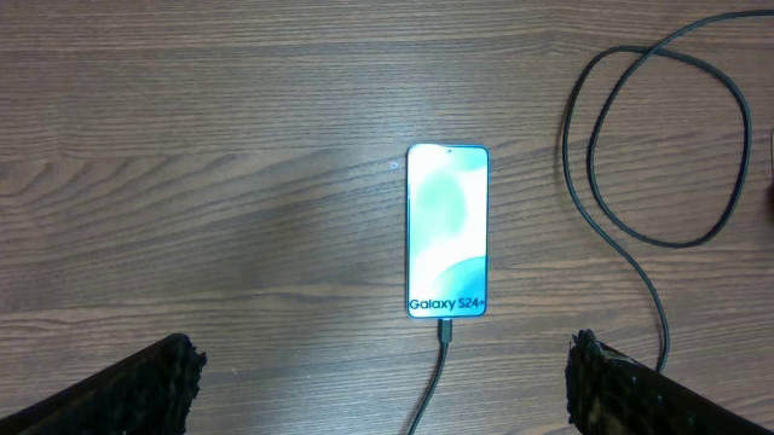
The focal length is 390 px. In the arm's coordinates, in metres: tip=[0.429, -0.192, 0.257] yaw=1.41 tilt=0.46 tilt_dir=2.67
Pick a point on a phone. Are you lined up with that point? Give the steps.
Phone: pixel (448, 173)
Going straight down, the gripper lands at: (342, 249)
Offset right in the picture ≈ 0.094 m
Offset up in the picture ≈ 0.070 m
Picture right, in the arm's axes = (cos(yaw), sin(yaw)) = (cos(1.41), sin(1.41)) = (0.160, 0.987)
Picture up, in the arm's axes = (-sin(yaw), cos(yaw)) = (-0.987, 0.160)
Move = offset right × picture right + offset up × picture up = 0.094 × (0.160, 0.987) + 0.070 × (-0.987, 0.160) = (-0.054, 0.104) m
Goal = tip + move = (0.429, -0.192) + (-0.054, 0.104) = (0.375, -0.088) m
Length of the move = √((-0.054)² + 0.104²) = 0.117 m
Lined up (within 0.02 m)? 0.117 ≥ 0.02, so no
